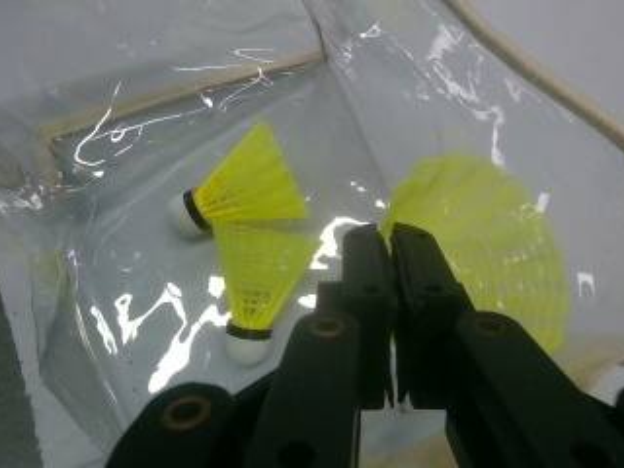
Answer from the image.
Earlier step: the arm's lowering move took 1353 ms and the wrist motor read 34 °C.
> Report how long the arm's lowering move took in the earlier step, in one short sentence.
The lowering move took 1353 ms.
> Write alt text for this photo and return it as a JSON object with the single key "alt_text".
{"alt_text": "Black gripper jaws above yellow shuttlecocks lying on shiny clear plastic"}
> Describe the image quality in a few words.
Slightly soft and grainy, with bright glare
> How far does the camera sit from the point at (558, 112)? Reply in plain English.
Around 33.9 centimetres.
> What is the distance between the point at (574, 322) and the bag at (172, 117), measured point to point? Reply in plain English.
Around 31.9 centimetres, point to point.
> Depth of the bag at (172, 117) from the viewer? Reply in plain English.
Its depth is about 29.0 centimetres.
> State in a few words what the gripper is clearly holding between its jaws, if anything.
Nothing clearly held
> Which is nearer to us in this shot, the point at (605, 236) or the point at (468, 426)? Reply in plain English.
The point at (468, 426) is closer to the camera.
